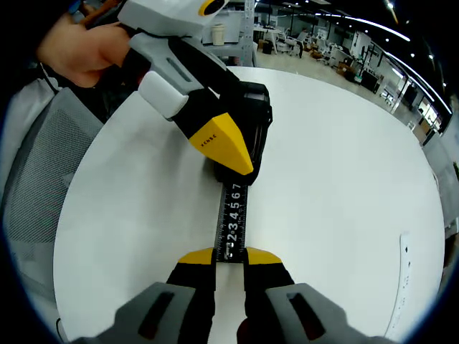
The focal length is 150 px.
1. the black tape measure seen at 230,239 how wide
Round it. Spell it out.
two centimetres
